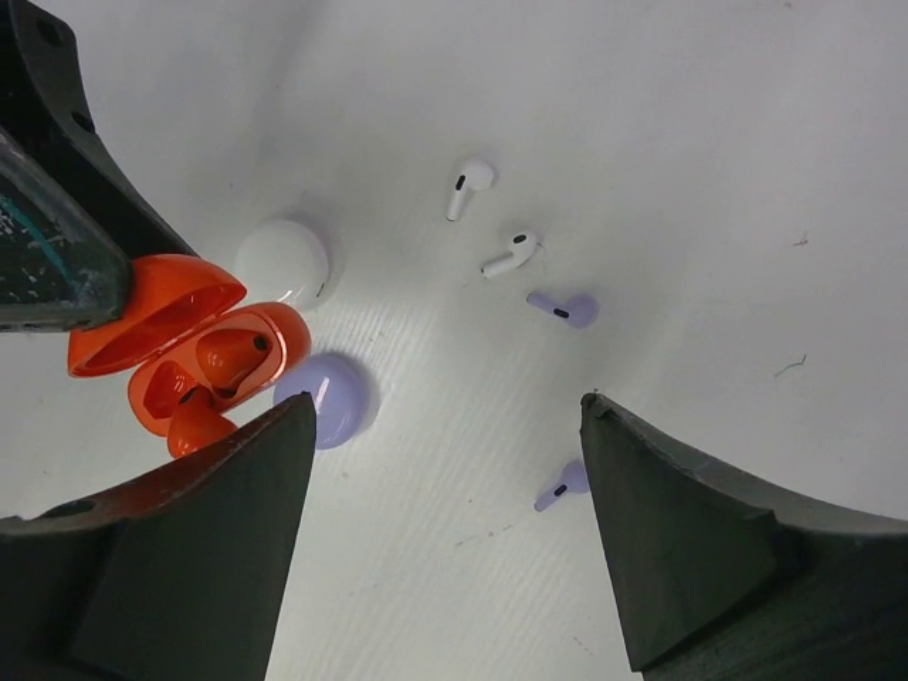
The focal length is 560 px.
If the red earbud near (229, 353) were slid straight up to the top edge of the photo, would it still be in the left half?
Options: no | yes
yes
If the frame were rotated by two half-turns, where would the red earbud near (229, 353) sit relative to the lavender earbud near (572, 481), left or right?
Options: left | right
left
